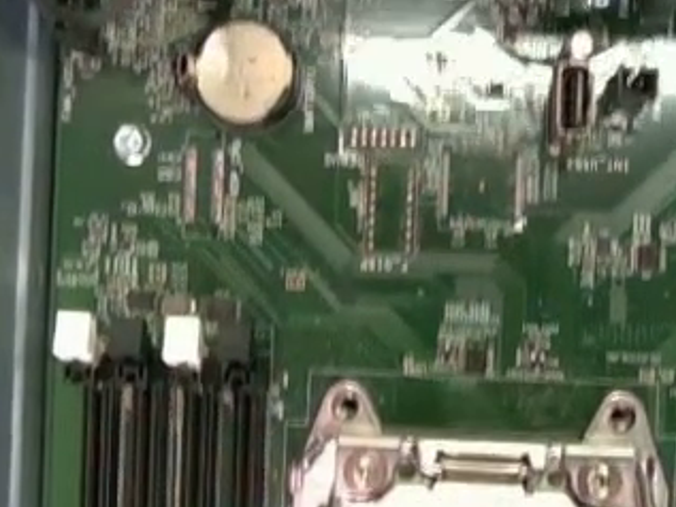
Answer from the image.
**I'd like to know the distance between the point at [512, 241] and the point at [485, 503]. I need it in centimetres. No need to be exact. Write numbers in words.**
five centimetres

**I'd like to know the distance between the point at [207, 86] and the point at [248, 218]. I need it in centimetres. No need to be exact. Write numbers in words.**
three centimetres

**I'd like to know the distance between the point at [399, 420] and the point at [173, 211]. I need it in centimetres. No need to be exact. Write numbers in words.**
six centimetres

